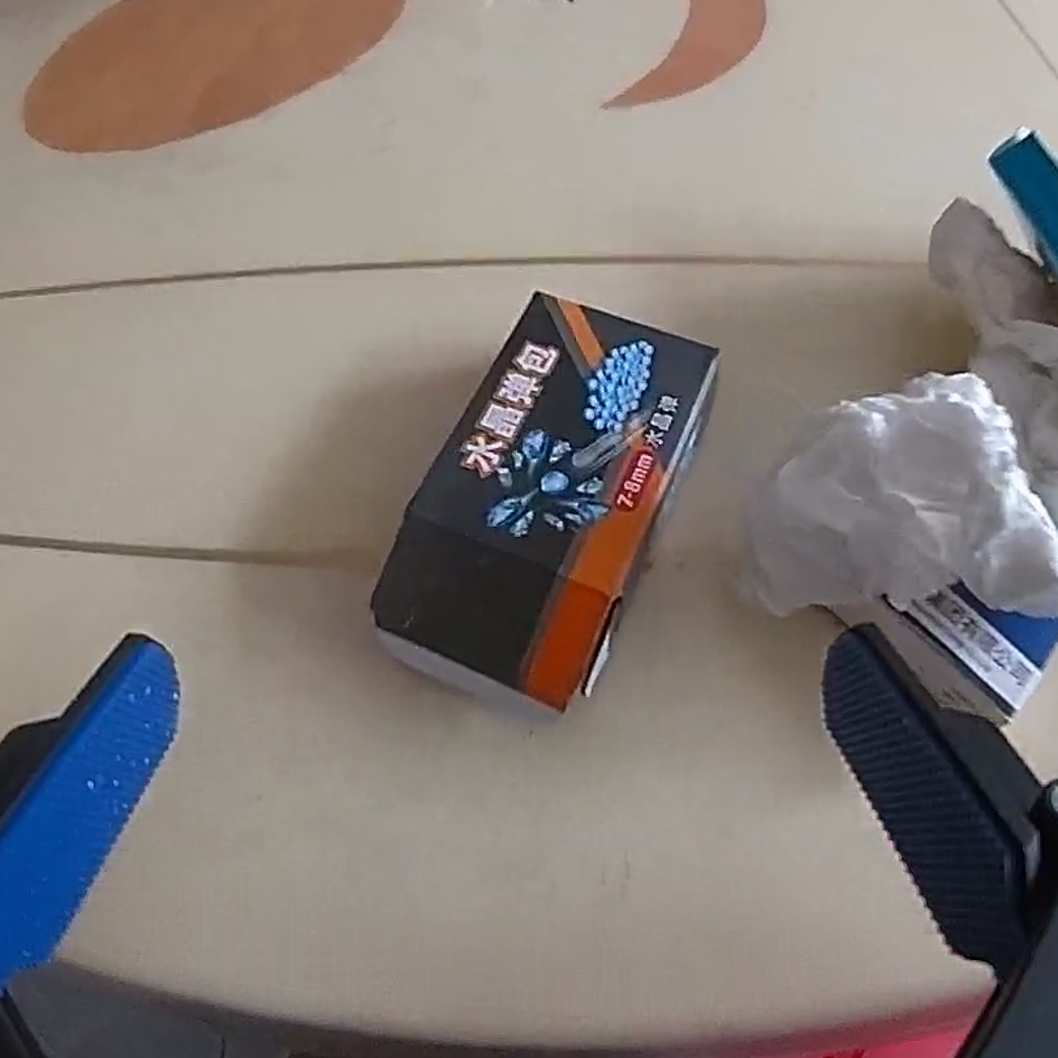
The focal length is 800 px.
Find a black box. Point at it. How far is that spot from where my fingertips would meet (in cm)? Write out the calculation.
Where the fingertips would meet: at (505, 627), depth ≈ 13.1 cm
Black box: at (510, 570), depth ≈ 16.4 cm
Forward = object depth − fingertip depth = 16.4 − 13.1 = 3.3 cm
Right of the fingertips ≈ 0.1 cm
Down from the fingertips ≈ -0.3 cm
Distance = √(forward² + right² + down²) = √(3.3² + 0.1² + (-0.3)²) = 3.3 cm
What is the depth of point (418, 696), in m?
0.179
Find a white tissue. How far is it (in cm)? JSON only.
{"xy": [1010, 476], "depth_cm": 12.7}
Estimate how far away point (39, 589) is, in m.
0.199
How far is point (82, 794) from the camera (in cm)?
8.0
